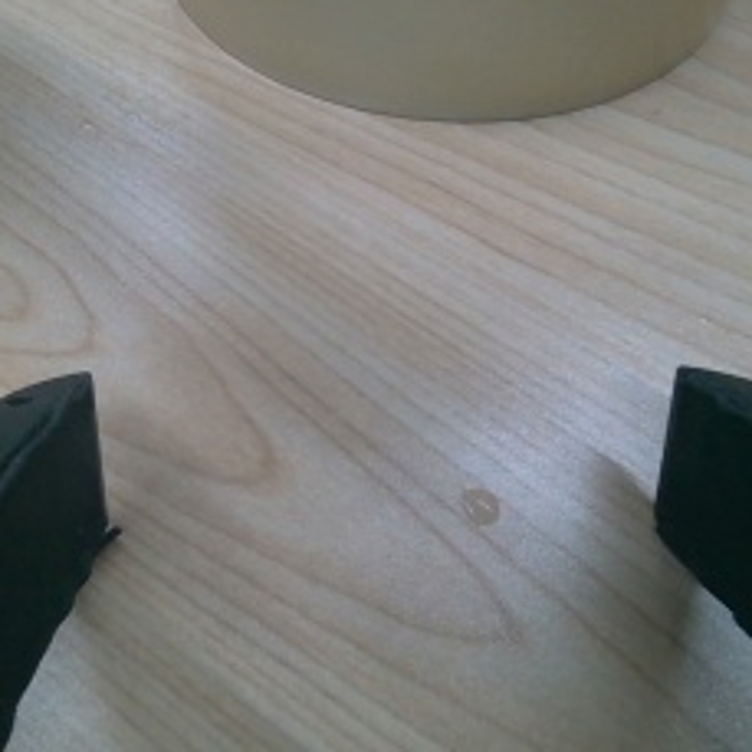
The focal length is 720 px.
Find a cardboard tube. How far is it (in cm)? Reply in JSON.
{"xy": [441, 41], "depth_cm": 12.4}
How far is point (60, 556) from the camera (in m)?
0.076
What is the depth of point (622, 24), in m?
0.125
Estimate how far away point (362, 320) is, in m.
0.118
